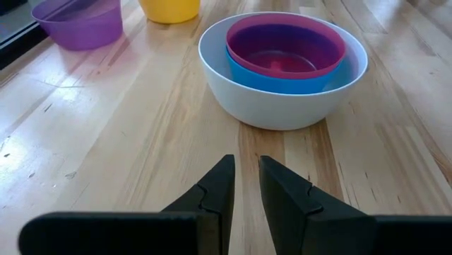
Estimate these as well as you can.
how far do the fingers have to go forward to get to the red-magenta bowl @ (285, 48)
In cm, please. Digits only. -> 20.5
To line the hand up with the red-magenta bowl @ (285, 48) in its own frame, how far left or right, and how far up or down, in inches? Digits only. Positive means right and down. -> 2.4, -2.1
